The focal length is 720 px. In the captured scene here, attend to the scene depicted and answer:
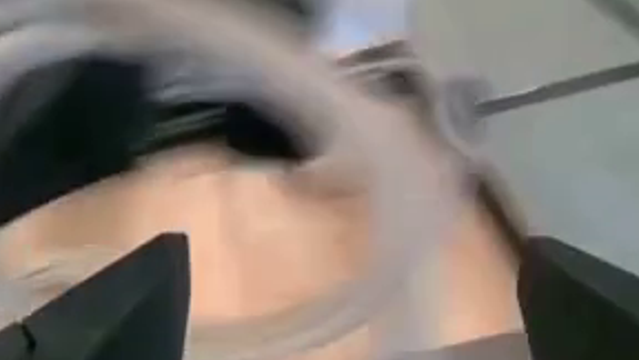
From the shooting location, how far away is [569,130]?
207.3 centimetres

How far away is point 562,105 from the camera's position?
2.17 m

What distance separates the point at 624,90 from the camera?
220.0 centimetres

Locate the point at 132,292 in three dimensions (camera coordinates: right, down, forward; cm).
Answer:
(-2.2, 1.3, 8.3)

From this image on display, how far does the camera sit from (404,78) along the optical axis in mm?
834

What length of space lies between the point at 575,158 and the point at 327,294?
1.52 meters

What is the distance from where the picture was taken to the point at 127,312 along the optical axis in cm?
7.8

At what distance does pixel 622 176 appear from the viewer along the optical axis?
191.7 cm

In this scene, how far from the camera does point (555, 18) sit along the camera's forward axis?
8.341 ft

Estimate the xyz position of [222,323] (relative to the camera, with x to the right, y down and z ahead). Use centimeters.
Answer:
(-8.4, 12.3, 62.4)

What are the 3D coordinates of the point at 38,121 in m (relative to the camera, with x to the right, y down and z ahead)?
(-0.077, -0.016, 0.194)

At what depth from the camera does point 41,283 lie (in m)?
0.67

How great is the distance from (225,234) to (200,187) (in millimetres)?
78

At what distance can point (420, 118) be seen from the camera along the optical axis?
79.8 cm
